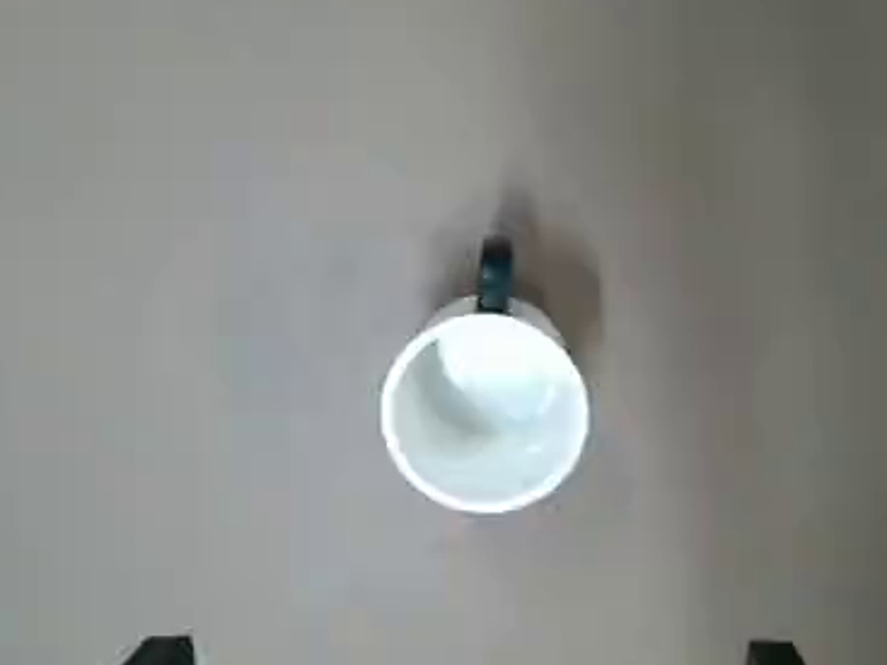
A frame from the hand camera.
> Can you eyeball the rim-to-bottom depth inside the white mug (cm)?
7.7
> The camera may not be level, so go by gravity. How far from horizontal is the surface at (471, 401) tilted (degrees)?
1
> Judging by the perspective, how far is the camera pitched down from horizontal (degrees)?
78
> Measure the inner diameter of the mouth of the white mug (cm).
9.1
